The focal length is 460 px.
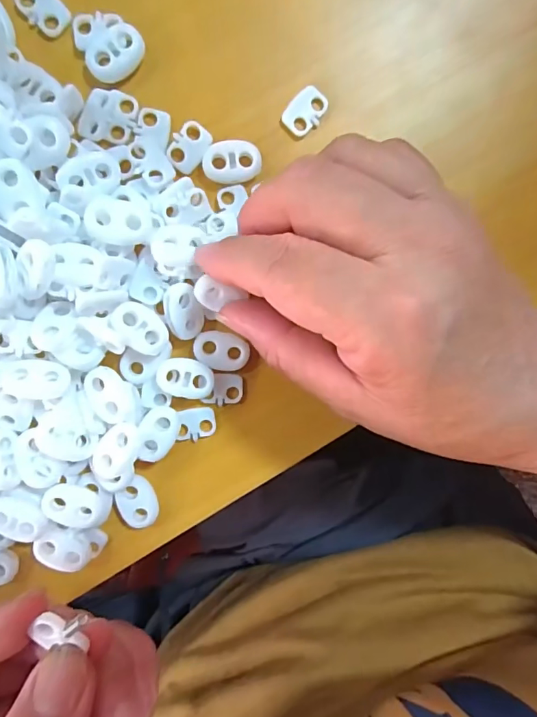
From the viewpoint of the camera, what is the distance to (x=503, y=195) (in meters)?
0.20

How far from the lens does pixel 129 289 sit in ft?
0.56

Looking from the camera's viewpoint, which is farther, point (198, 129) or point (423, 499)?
point (423, 499)

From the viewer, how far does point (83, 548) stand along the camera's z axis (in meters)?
0.18

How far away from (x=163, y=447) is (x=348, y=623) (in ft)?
0.45

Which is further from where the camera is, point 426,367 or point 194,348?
point 194,348

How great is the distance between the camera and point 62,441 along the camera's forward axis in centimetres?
16.7

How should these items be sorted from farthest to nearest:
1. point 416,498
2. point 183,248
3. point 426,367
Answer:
point 416,498 > point 183,248 > point 426,367

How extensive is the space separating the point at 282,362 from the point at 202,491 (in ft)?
0.24

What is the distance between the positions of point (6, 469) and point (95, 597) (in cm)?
25.6

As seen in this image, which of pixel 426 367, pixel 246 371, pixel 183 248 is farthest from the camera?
pixel 246 371

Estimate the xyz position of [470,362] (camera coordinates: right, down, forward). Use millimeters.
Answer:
(56, 1, 127)

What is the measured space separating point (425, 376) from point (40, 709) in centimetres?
14.3

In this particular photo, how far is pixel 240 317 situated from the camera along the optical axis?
0.16 meters

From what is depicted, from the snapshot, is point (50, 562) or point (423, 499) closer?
point (50, 562)

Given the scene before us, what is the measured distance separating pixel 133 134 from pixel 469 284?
0.431 ft

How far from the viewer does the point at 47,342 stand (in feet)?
0.53

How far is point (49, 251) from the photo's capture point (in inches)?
6.06

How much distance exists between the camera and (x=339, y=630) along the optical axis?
22.7 cm

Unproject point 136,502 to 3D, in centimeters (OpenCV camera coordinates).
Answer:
(-5.3, 5.8, 18.4)

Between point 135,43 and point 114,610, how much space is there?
1.278ft

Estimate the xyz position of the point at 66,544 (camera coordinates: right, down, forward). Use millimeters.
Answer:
(-79, 73, 179)

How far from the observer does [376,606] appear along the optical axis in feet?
0.76
